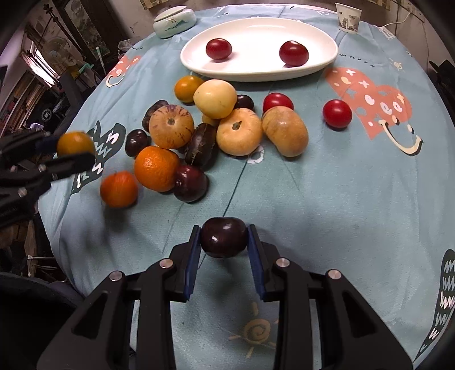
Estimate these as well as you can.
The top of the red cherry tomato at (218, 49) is 0.042m above the table.
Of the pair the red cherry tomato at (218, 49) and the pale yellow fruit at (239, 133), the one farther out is the red cherry tomato.
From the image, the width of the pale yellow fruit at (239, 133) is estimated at 0.041m.
